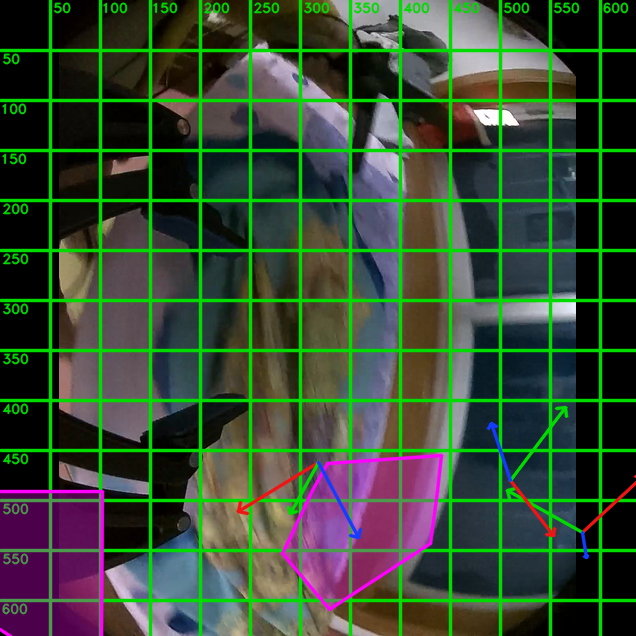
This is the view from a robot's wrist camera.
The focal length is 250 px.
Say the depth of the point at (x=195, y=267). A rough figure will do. Its depth is about 8 in.
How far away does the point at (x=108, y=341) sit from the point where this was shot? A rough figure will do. It's roughly 5 in from the lens.
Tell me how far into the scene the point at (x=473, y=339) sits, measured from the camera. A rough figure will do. Estimated at 18 in.
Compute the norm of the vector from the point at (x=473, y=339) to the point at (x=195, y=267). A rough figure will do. That's roughly 22 in.
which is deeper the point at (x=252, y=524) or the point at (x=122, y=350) the point at (x=252, y=524)
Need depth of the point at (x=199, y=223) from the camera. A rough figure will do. I'd say 3 in.
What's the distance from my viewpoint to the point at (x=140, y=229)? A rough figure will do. It's 6 in away.
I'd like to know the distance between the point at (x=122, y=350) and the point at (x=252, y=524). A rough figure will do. They're about 9 in apart.
